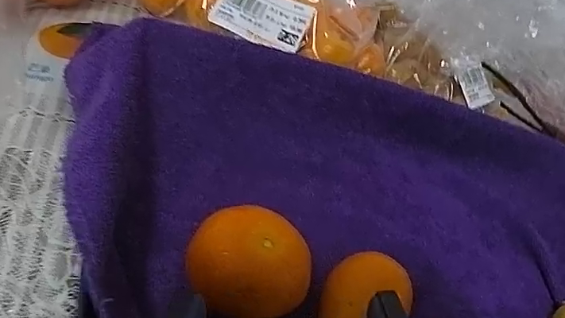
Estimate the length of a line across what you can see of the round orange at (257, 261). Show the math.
True size ≈ 4.0 cm
Edges: (186, 274), (309, 252)
Size in pixels = √((309 - 186)² + (274 - 252)²) = 125 px
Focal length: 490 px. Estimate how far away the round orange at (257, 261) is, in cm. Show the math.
Distance = focal length · true size / size in pixels = 490 · 4.0 / 125 = 15.7 cm
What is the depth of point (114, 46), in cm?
19.2
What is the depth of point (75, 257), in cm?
15.8
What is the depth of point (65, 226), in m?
0.17
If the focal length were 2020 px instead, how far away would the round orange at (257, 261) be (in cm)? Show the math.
Distance = focal length · true size / size in pixels = 2020 · 4.0 / 125 = 64.6 cm
